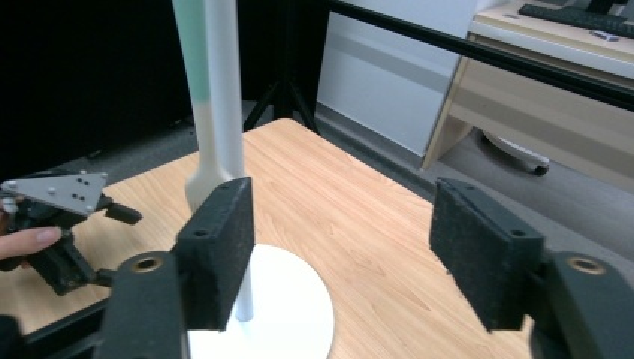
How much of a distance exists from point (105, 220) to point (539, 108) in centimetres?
139.7

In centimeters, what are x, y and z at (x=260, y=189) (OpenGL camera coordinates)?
(-9.7, -1.8, -56.8)

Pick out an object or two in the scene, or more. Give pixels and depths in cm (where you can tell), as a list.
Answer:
- utensil (189, 68)
- pole (225, 90): 18.8 cm

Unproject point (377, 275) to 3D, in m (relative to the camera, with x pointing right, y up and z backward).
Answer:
(0.085, -0.135, -0.454)

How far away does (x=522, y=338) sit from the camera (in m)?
0.403

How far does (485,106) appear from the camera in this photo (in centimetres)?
133.8

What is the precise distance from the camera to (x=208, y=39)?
0.165m

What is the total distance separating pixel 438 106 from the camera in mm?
1452

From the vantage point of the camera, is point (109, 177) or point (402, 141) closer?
point (109, 177)

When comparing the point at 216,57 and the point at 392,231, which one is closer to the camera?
the point at 216,57

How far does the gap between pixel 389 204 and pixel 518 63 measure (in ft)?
2.214

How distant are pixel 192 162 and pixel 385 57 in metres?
1.204

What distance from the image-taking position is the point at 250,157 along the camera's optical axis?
633 millimetres

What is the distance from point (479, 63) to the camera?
50.51 inches

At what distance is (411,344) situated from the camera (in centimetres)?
38.4

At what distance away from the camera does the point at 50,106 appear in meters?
1.228

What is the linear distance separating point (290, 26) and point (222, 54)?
1.357 m

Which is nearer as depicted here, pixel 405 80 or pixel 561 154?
pixel 561 154
